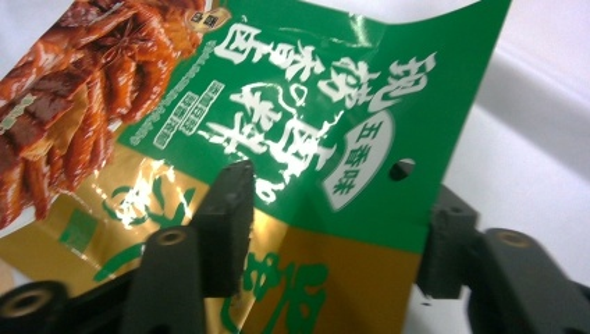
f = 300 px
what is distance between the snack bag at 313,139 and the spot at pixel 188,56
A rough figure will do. It comes to 7 cm.
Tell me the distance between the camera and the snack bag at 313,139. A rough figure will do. Close to 12 cm.
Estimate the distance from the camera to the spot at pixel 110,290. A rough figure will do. Depth: 6 cm.
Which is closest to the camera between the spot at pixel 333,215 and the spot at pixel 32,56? It's the spot at pixel 333,215.
